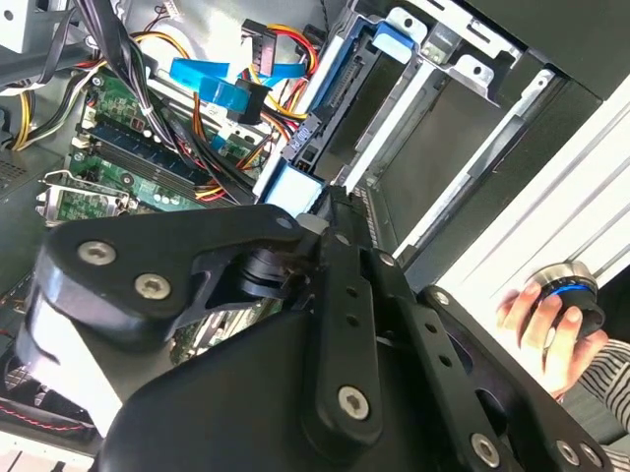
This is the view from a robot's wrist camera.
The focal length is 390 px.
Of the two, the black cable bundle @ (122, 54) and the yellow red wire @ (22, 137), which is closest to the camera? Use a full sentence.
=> Between the black cable bundle @ (122, 54) and the yellow red wire @ (22, 137), the one more in the foreground is the black cable bundle.
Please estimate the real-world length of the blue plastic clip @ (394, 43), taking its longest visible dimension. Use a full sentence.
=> The longest side of the blue plastic clip @ (394, 43) is approximately 17 millimeters.
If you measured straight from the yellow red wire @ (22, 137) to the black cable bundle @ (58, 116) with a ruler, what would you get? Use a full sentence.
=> The distance from the yellow red wire @ (22, 137) to the black cable bundle @ (58, 116) is 32 millimeters.
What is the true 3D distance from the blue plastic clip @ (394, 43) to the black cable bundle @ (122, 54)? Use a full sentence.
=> As the crow flies, the blue plastic clip @ (394, 43) to the black cable bundle @ (122, 54) is 163 millimeters.
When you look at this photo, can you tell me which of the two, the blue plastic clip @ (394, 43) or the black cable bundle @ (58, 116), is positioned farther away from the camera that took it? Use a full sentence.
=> Between the blue plastic clip @ (394, 43) and the black cable bundle @ (58, 116), the object deeper in the scene is the black cable bundle.
